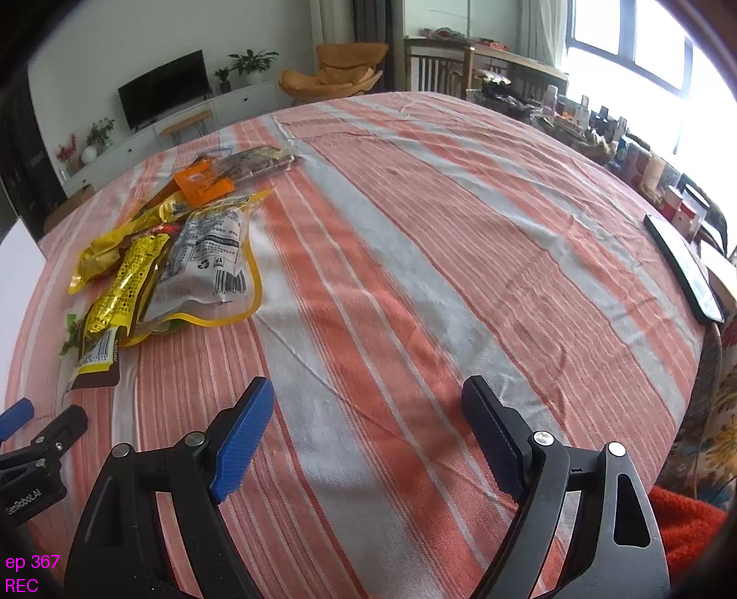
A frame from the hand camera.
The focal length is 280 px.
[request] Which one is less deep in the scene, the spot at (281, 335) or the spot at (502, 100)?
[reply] The spot at (281, 335)
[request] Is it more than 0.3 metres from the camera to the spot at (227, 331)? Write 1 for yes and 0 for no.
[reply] 0
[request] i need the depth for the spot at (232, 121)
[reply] 1.958 metres
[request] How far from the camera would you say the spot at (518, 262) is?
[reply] 0.163 metres
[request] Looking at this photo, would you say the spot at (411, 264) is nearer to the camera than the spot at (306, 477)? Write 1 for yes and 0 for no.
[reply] 0
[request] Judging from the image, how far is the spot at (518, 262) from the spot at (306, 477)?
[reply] 0.169 metres
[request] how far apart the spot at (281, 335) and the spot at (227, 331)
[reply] 0.033 metres
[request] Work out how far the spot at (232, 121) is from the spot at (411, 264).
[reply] 2.709 metres
